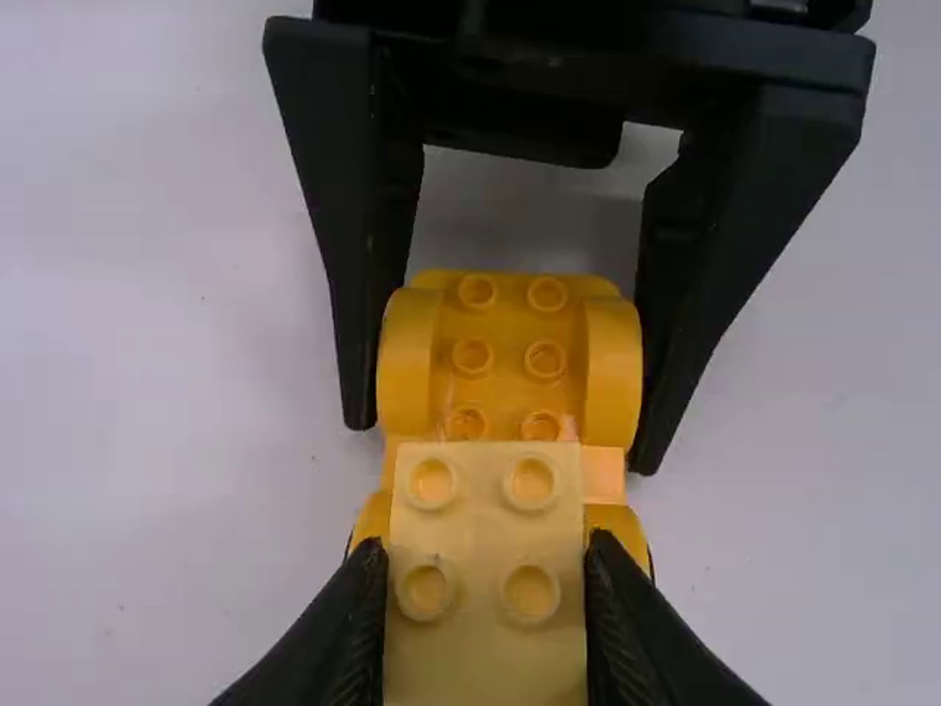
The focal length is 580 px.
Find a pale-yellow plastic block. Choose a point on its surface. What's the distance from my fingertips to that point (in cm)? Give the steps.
Where the fingertips would meet: pixel (486, 567), depth ≈ 9.5 cm
Pale-yellow plastic block: pixel (485, 618), depth ≈ 8.2 cm
Forward = object depth - fingertip depth = 8.2 - 9.5 = -1.3 cm
Right of the fingertips ≈ 0.0 cm
Down from the fingertips ≈ 0.3 cm
Total distance = √(forward² + right² + down²) = √((-1.3)² + 0.0² + 0.3²) = 1.3 cm
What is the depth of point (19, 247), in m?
0.168
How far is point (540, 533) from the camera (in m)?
0.086
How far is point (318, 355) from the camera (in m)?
0.153
